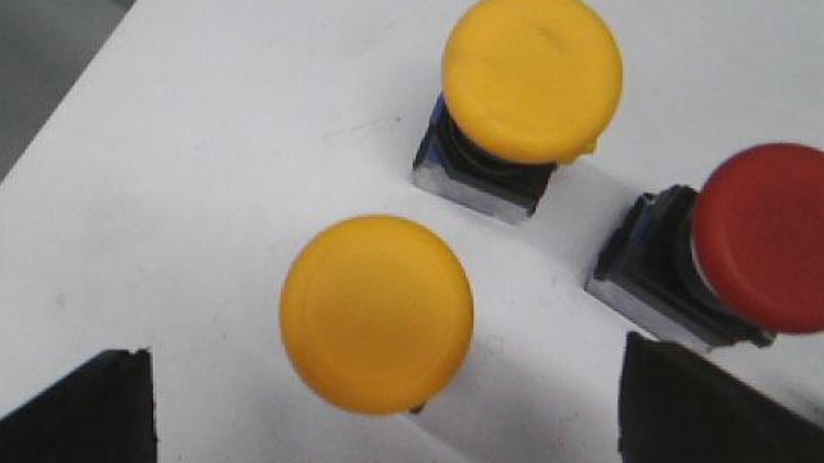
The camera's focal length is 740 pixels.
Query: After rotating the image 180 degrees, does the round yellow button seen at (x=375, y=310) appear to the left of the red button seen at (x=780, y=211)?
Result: No
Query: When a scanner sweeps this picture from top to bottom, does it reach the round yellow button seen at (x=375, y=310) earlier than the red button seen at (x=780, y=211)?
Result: No
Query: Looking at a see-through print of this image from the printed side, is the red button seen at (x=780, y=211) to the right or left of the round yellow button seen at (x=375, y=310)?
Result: Right
